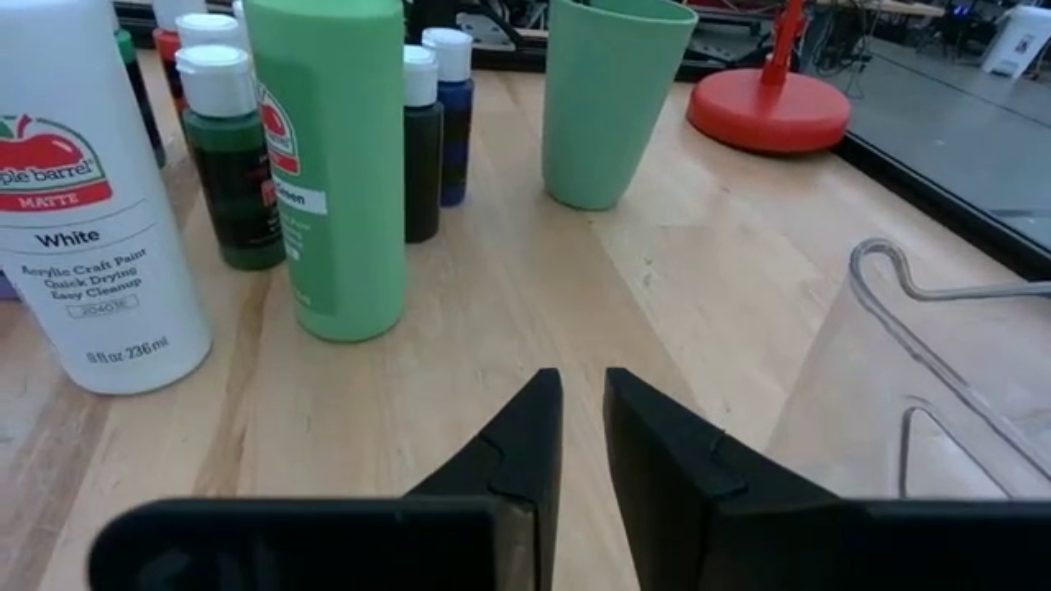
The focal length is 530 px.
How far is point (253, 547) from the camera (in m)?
0.04
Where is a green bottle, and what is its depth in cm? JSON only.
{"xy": [329, 164], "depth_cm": 18.3}
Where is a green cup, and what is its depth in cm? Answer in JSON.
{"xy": [611, 99], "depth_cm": 30.0}
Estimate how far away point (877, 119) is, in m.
3.40
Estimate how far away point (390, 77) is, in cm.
17.8
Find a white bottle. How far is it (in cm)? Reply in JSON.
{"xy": [91, 196], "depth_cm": 15.2}
